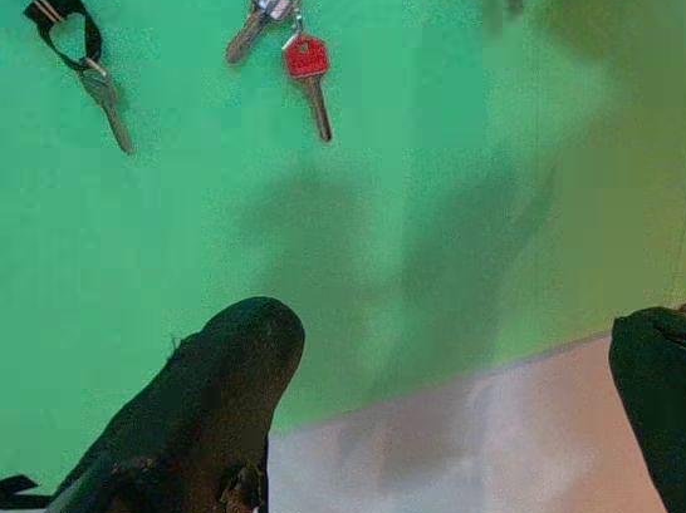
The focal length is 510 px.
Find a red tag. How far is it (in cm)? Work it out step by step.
Position in the image: (305, 57)
Edge pixels: (285, 58), (326, 50)
Span in the image = √((326 - 285)² + (58 - 50)²) = 42 px
Real span ≈ 1.9 cm
Depth = focal length × real span / span in the image = 510 × 1.9 / 42 = 23.1 cm
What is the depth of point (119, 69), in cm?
21.7
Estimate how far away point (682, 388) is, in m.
0.077
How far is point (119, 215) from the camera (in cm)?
25.3
